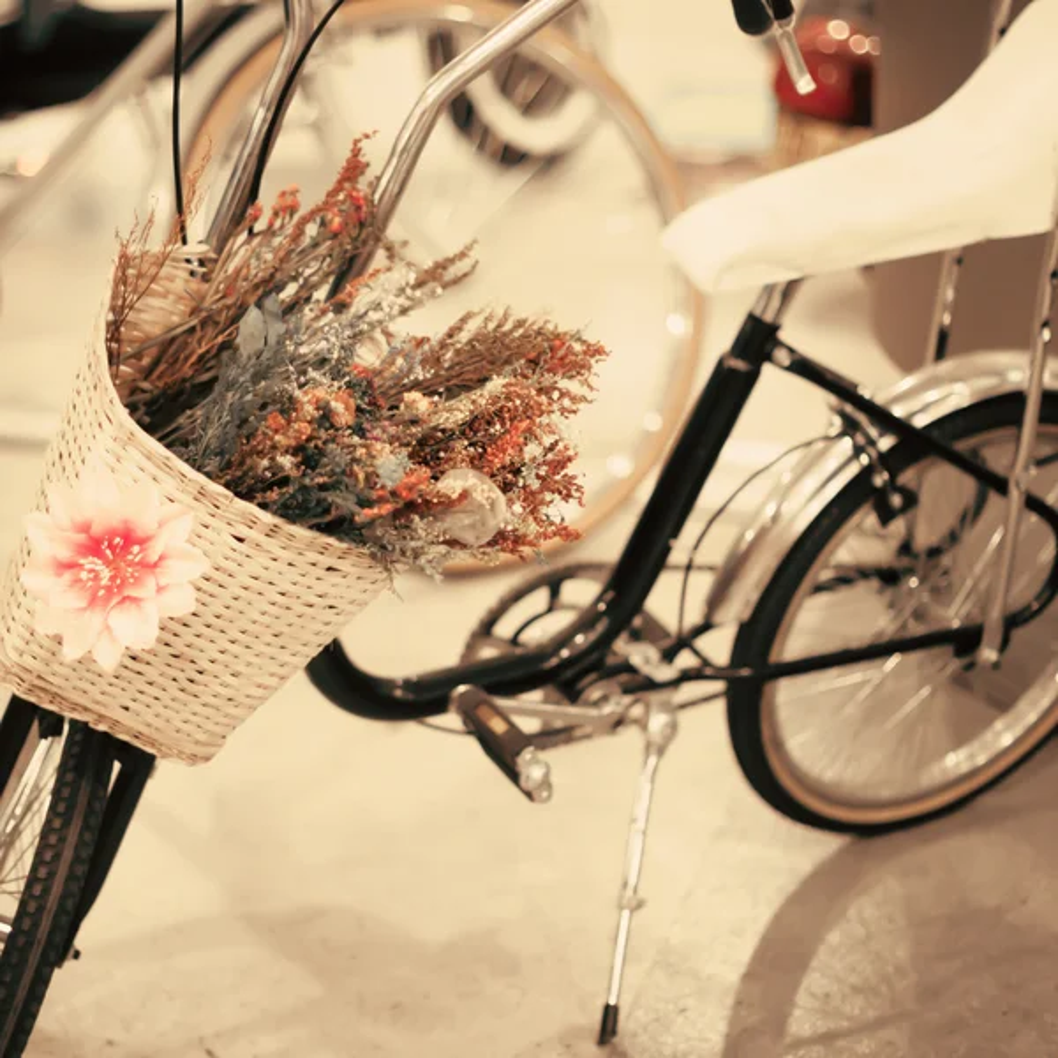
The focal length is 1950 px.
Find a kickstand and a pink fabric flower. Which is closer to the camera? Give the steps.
Kickstand: pixel (635, 847), depth ≈ 166.2 cm
Pink fabric flower: pixel (110, 566), depth ≈ 119.5 cm
Depths: 119.5 < 166.2
Closer: pink fabric flower
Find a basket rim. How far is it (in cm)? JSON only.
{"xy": [203, 480], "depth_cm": 121.3}
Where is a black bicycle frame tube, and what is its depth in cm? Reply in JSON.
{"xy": [614, 591], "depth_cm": 172.8}
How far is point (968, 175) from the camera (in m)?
1.544
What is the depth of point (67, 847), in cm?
137.6
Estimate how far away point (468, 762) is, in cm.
203.3
